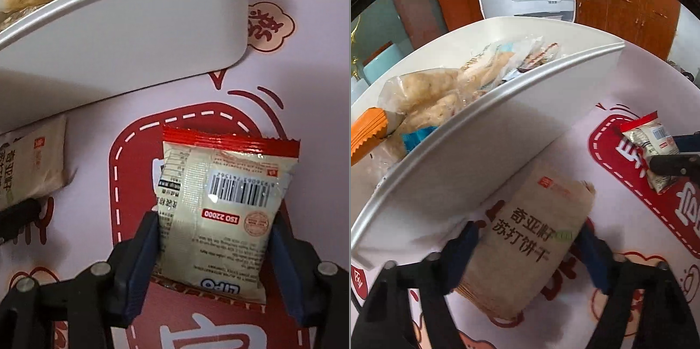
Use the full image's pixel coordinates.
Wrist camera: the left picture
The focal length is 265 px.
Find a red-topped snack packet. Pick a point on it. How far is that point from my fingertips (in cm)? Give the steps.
Where the fingertips would meet: at (215, 221), depth ≈ 12.9 cm
Red-topped snack packet: at (225, 210), depth ≈ 11.3 cm
Forward = object depth − fingertip depth = 11.3 − 12.9 = -1.6 cm
Right of the fingertips ≈ 0.4 cm
Down from the fingertips ≈ -1.0 cm
Distance = √(forward² + right² + down²) = √((-1.6)² + 0.4² + (-1.0)²) = 1.9 cm
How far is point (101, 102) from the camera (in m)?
0.175
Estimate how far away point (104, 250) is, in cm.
13.5
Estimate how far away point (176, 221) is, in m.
0.115
